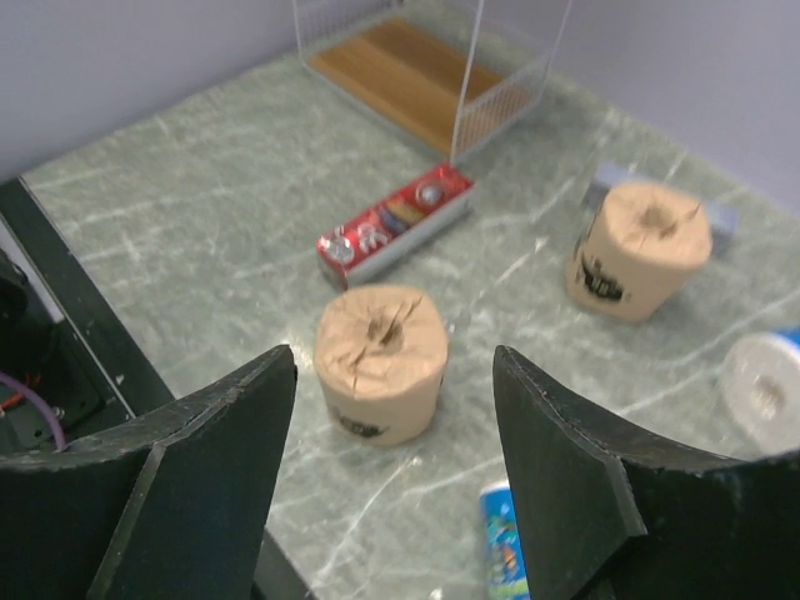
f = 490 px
If things can only be pushed leftward in the camera's view, which of the blue-and-white paper towel roll at (759,380) or the tan roll at (381,336) should be pushed to widen the gap between them? Answer in JSON. -> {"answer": "the tan roll"}
Which half of the photo would you search to find the blue-and-white paper towel roll at (759,380), left or right? Answer in JSON. -> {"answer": "right"}
